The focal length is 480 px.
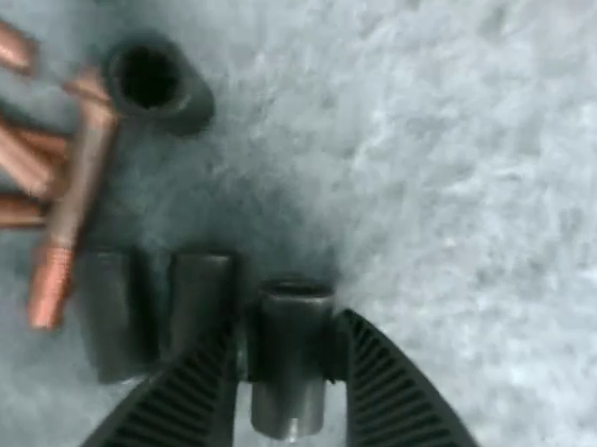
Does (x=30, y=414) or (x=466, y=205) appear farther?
(x=30, y=414)

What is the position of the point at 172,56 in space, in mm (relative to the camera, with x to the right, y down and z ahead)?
(-26, -35, 102)

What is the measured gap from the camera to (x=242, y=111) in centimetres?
12.9

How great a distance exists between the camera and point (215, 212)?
0.13 metres

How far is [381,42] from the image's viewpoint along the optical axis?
122mm

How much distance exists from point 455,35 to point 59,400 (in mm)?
150

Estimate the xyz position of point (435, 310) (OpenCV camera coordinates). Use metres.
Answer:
(0.036, 0.023, 0.126)

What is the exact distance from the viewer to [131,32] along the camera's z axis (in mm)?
131

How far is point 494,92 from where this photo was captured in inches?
4.73

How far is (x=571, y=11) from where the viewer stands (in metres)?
0.12

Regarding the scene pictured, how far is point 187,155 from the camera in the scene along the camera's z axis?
0.433ft

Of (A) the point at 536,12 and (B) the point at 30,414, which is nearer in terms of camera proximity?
(A) the point at 536,12

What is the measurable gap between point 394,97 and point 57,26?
0.09m

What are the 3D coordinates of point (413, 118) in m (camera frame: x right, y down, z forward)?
(0.029, -0.027, 0.123)

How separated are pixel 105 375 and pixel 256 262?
49mm

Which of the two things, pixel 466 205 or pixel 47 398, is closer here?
pixel 466 205

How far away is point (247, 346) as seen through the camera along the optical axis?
0.369 feet

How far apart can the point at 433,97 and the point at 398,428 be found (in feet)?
0.26

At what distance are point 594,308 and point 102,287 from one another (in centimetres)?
12.7

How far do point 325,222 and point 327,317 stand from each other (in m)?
0.03

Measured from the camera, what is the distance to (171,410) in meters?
0.09
